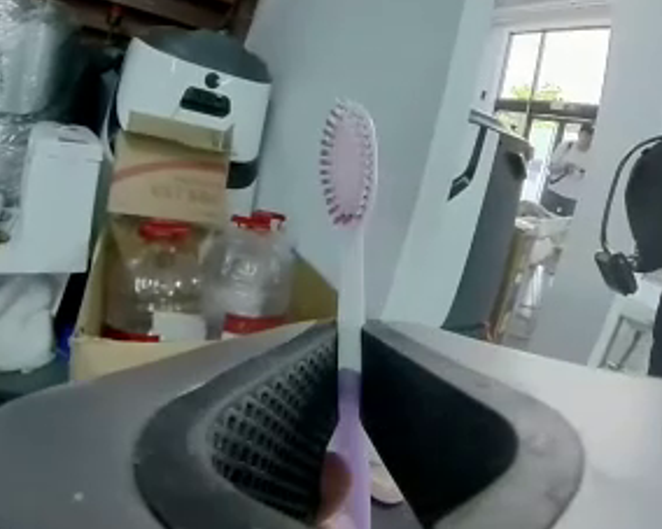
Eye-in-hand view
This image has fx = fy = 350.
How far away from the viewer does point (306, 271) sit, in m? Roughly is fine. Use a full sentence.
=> Seen from the camera, point (306, 271) lies at a depth of 1.07 metres.
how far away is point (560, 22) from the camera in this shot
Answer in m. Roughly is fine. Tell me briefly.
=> The photo places point (560, 22) at a depth of 4.56 metres.
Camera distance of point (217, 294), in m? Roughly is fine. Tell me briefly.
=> The range from the camera to point (217, 294) is 0.97 metres.
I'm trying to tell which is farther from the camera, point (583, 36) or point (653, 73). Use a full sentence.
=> Of point (583, 36) and point (653, 73), the more remote from the camera is point (583, 36).
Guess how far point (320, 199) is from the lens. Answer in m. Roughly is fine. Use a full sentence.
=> The estimated depth of point (320, 199) from the camera is 1.03 metres.
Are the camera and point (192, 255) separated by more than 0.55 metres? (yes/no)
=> yes
